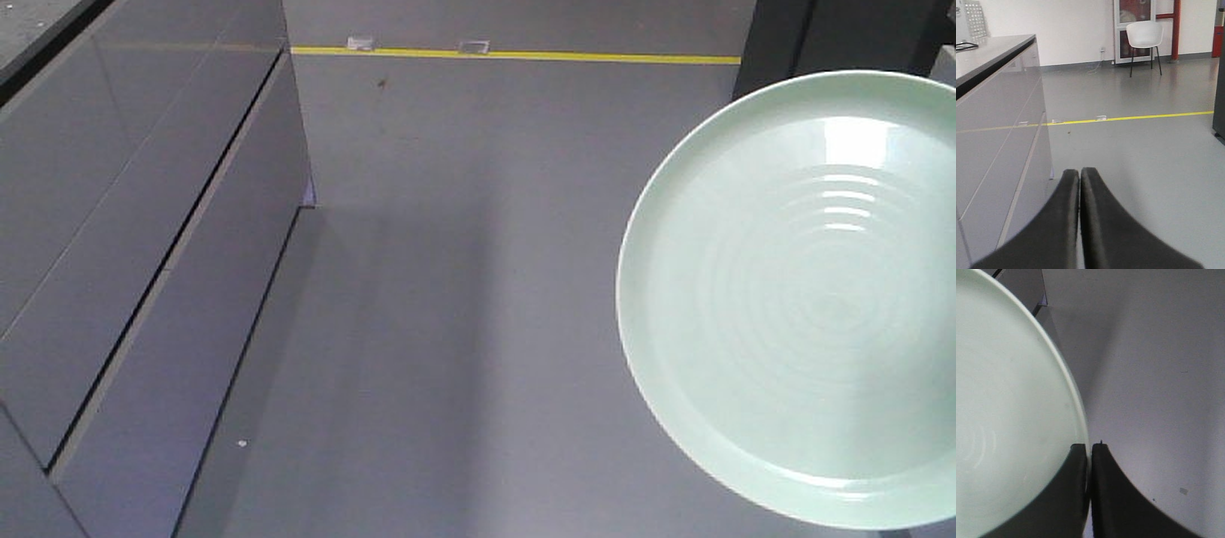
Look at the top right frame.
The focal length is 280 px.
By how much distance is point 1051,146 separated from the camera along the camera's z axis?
2.23 m

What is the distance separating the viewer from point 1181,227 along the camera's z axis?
54.07 inches

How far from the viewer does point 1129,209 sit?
150.1 cm

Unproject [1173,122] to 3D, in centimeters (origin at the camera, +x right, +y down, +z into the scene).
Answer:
(74.6, -11.0, 254.9)

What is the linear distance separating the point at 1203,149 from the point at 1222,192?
0.51 meters

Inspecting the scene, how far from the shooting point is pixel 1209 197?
157.0cm

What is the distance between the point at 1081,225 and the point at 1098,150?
79.45 inches

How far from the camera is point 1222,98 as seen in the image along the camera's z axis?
6.684ft

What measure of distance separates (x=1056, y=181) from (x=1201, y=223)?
2.806 feet

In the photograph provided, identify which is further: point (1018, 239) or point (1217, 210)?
point (1217, 210)

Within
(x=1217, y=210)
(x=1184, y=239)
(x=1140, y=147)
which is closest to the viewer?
(x=1184, y=239)

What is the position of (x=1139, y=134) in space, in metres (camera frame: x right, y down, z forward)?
(0.411, -0.003, 2.358)

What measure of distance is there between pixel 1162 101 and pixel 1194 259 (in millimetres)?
2104

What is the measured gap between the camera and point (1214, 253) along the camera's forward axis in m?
1.23

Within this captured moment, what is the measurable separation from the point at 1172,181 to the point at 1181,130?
31.08 inches

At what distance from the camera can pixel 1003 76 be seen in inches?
32.32

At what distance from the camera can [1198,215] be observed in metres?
1.45

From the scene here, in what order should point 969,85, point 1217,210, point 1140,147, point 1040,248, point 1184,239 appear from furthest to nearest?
point 1140,147 → point 1217,210 → point 1184,239 → point 969,85 → point 1040,248

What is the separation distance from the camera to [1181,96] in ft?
10.54

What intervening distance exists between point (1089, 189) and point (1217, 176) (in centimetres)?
182.8

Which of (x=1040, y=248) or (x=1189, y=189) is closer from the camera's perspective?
(x=1040, y=248)

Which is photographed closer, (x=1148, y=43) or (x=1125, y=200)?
(x=1125, y=200)

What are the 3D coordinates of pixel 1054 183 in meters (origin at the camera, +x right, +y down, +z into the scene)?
(-0.228, 0.308, 1.749)
